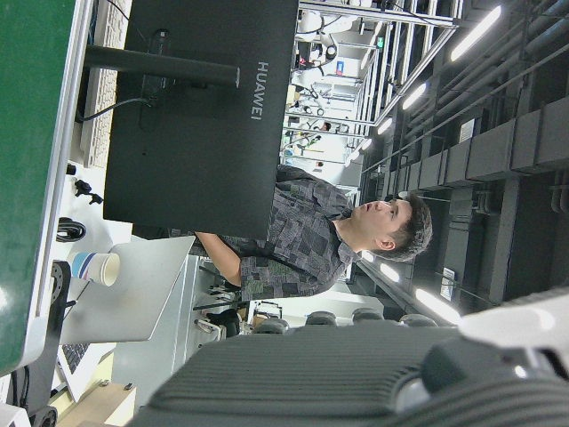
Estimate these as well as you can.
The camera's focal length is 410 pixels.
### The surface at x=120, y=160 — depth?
Approx. 78.5 cm.

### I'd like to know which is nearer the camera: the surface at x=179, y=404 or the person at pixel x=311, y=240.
The surface at x=179, y=404.

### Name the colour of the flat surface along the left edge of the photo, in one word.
Green

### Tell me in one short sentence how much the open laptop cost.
I can't tell the laptop's price from the photo.

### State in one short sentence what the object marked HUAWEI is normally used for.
It is a monitor, normally used to display images from a computer.

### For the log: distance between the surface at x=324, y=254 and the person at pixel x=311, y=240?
Approx. 5.6 cm.

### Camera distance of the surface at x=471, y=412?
Approx. 6.1 cm.

